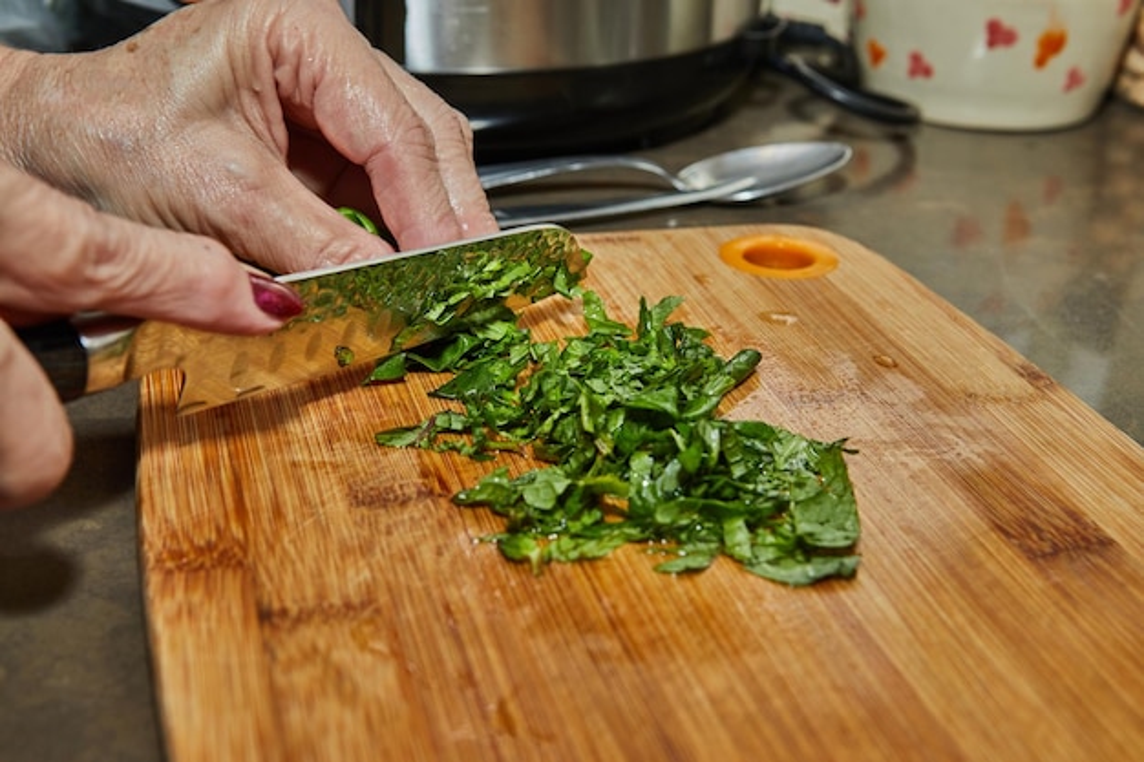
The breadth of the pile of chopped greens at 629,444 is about 9.2 cm.
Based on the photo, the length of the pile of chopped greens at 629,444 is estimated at 16.8 cm.
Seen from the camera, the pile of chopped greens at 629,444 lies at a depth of 59.0 cm.
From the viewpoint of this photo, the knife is 60.3 cm away.
